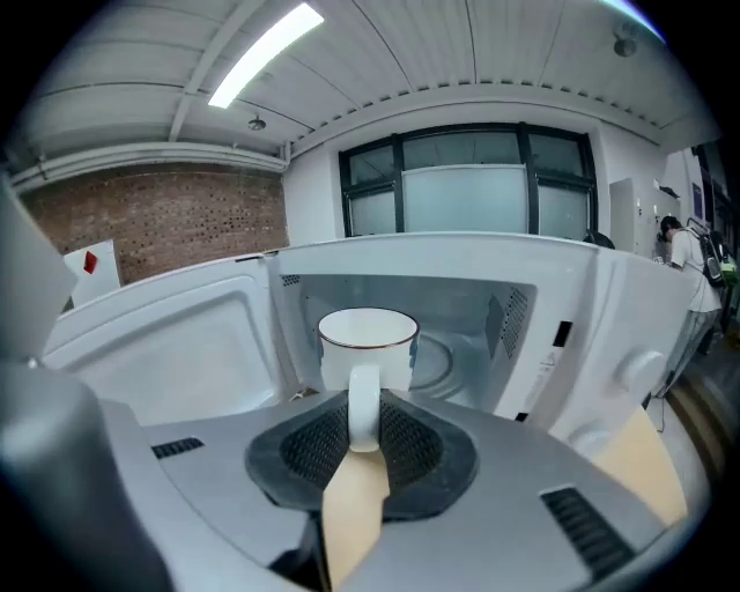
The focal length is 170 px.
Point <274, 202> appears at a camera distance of 9 ft.
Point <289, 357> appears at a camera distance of 1 ft.
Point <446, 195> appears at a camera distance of 7 ft.
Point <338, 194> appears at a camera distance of 8 ft.
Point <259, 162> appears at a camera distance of 7 ft.
